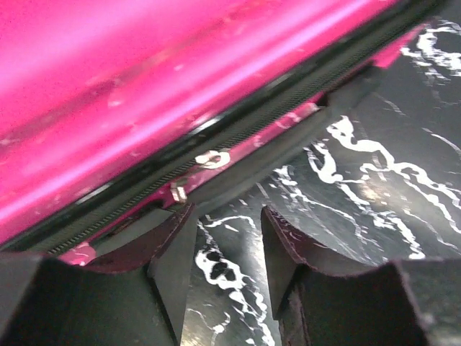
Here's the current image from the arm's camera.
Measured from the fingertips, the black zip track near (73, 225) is 7.2 centimetres away.
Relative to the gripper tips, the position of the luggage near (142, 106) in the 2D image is higher.
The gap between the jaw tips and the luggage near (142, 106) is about 7.6 centimetres.
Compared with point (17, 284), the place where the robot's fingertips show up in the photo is higher.
